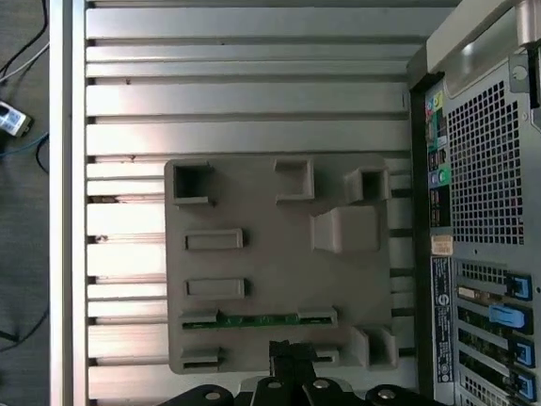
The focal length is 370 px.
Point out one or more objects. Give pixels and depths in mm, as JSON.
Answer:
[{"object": "grey fixture plate", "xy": [269, 244], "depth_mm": 362}, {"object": "side rail", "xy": [58, 221], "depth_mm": 363}]

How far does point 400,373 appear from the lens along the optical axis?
363mm

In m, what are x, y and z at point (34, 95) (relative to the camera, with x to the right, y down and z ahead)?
(-0.768, -0.349, 1.207)

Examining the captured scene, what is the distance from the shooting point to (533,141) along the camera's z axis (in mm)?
225

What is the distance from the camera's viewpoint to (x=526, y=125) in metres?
0.23

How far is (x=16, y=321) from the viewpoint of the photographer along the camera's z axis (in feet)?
3.75

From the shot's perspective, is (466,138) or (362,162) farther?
(362,162)

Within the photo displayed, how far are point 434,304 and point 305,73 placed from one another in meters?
0.26

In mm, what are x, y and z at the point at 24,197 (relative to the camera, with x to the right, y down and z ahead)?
(-782, -18, 1171)

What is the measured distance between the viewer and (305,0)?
15.30 inches

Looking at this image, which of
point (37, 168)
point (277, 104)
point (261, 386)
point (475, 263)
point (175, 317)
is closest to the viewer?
point (261, 386)

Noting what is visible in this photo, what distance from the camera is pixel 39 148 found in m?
1.19

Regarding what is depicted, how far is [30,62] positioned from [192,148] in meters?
1.16

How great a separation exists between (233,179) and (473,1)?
23.5 centimetres

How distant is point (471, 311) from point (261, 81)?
11.46 inches

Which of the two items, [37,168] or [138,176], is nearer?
[138,176]

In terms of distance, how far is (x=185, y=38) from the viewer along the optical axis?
38.2 centimetres

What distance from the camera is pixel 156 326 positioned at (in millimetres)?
360
